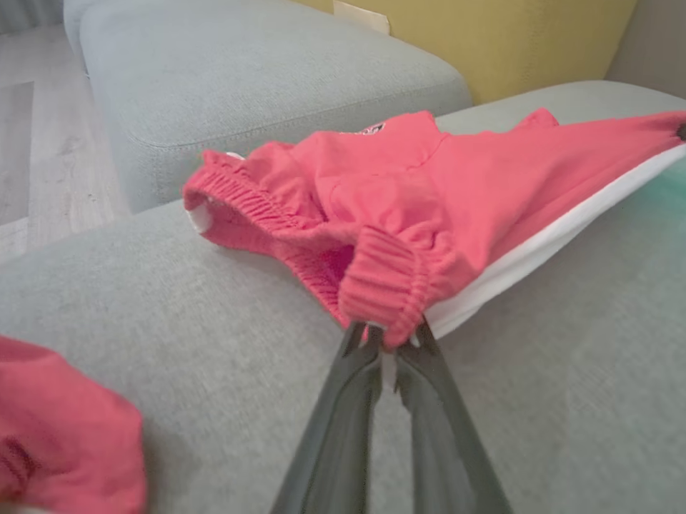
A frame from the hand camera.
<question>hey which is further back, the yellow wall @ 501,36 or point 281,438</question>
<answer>The yellow wall @ 501,36 lies farther out.</answer>
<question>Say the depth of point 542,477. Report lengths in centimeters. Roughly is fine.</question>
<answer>Looks like 11 centimeters.</answer>
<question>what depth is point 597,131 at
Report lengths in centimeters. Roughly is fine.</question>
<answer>Roughly 23 centimeters.</answer>
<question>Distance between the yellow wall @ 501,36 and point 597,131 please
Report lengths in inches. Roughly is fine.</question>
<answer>Close to 18 inches.</answer>
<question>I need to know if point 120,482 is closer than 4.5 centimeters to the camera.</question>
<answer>no</answer>
